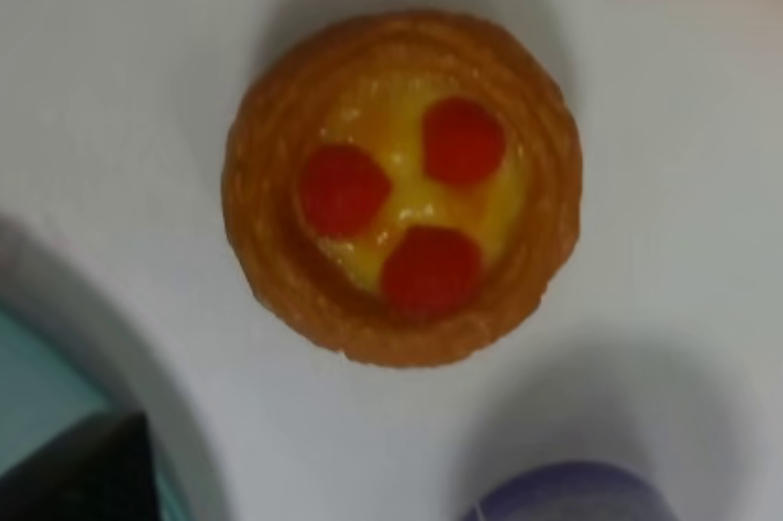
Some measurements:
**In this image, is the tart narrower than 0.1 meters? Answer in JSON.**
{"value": true}

